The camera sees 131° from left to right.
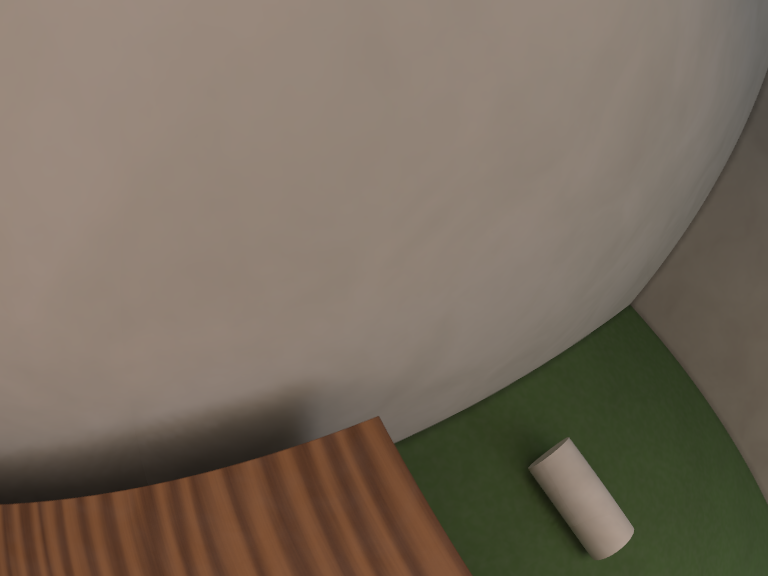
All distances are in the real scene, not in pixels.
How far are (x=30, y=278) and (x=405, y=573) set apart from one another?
0.54 meters

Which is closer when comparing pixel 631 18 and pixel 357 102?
pixel 357 102

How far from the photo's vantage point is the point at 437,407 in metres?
1.14

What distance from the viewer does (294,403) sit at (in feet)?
1.96

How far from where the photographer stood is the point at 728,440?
1.38 m

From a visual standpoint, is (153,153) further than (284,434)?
No

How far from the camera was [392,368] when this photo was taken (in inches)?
26.96

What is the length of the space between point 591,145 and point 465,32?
0.35 metres

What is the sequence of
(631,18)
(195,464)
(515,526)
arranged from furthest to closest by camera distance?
(515,526)
(195,464)
(631,18)

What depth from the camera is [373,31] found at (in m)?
0.21

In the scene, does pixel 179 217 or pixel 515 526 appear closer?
pixel 179 217

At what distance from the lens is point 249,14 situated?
0.16 metres

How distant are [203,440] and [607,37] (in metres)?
0.96

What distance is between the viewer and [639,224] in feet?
2.94

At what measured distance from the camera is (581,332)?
1666mm

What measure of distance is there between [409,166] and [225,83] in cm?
20.1

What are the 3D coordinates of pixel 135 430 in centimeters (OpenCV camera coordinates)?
(-42.3, 24.2, 42.5)

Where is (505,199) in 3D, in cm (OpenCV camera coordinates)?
(17.5, -12.8, 45.2)

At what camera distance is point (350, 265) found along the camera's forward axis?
402 mm

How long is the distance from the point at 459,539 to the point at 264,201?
132.7cm

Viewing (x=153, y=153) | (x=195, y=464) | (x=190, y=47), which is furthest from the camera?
(x=195, y=464)

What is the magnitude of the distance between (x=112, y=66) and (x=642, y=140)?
33.68 inches

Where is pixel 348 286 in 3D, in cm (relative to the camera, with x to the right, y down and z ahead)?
(-4.6, -0.2, 42.9)
